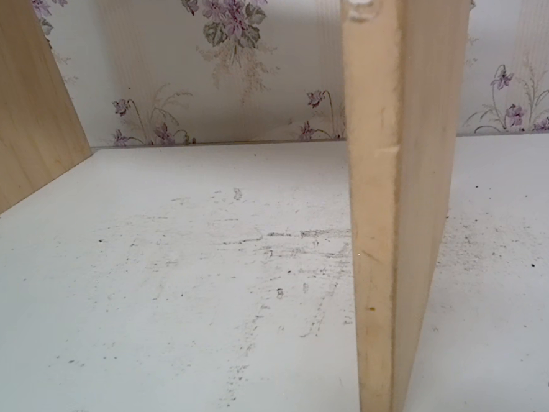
quick check: pixel [215, 29] or pixel [58, 306] closer to cam?
pixel [58, 306]

quick check: pixel [276, 324] or pixel [9, 260] closer to cam?
pixel [276, 324]

Camera distance of pixel [122, 14] in meters?
0.486

Where along the depth axis is pixel [269, 132], counting from the camera in meters?
0.507

